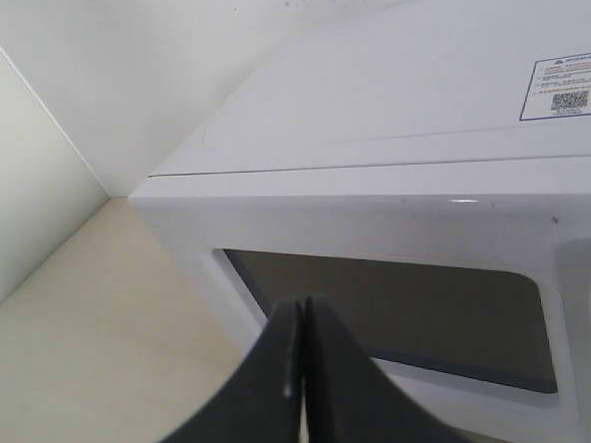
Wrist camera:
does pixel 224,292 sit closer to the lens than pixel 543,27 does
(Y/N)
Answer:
N.
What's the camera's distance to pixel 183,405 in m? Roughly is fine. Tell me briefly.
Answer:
About 0.51 meters.
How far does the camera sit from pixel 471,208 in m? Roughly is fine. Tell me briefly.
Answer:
I'd say 0.24 meters.
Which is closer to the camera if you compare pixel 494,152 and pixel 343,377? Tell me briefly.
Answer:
Pixel 343,377 is in front.
